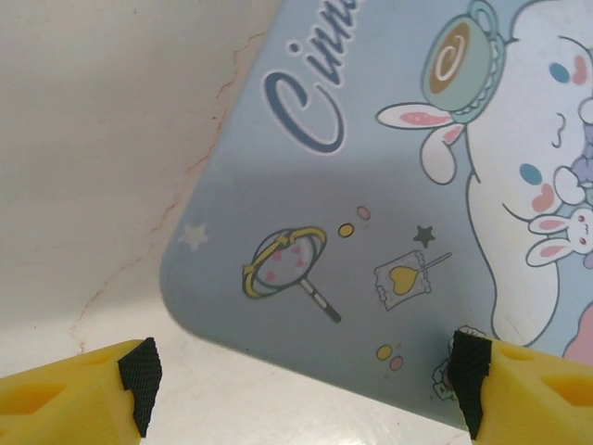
dist point (331, 31) to point (478, 128)? Give it in inches. Roughly is fine.
It's about 2in.
dist point (441, 336) to point (89, 13)? Give it in inches. Roughly is fine.
It's about 7in.
dist point (447, 311) to point (138, 255)? Give it in inches. Roughly is fine.
It's about 4in.
